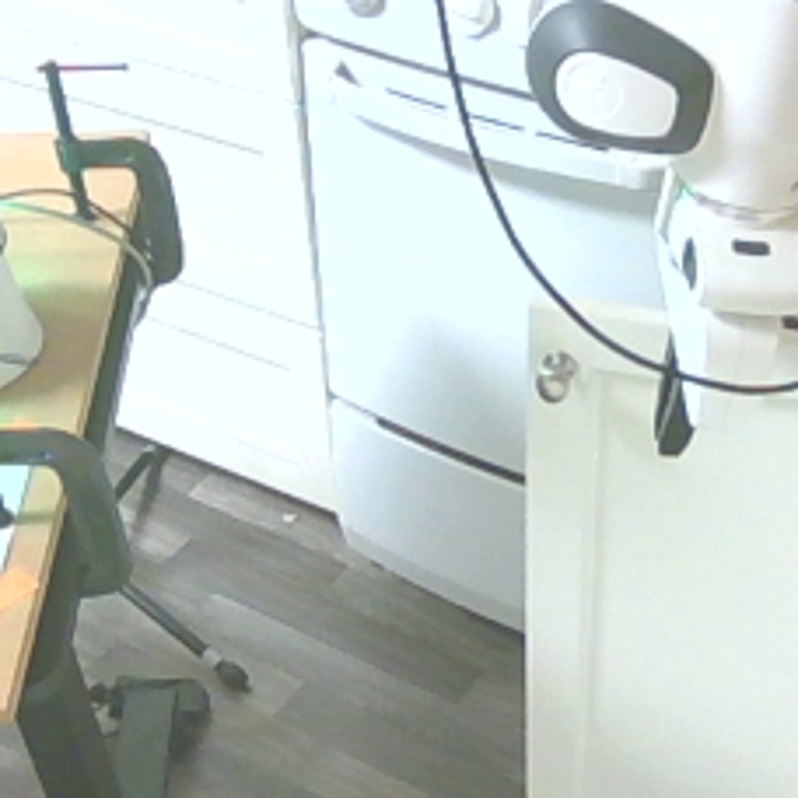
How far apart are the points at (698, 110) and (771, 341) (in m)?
0.138
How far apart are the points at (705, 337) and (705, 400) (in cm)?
4.1
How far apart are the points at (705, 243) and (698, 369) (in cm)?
7.2
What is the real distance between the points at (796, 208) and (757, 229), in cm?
2.7
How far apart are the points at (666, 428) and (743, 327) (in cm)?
16.1
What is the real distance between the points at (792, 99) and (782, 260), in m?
0.093
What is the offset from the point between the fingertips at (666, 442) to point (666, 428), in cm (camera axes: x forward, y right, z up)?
-2.6, -0.1, 1.0
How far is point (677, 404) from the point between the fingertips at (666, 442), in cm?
5.3
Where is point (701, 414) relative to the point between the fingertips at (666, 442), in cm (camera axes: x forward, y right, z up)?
-14.7, 1.3, 2.1
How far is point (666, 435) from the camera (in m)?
0.932
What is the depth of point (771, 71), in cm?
73.3
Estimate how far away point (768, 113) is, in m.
0.746
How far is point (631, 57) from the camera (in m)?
0.730
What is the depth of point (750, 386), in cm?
79.6
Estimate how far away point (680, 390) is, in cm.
89.6
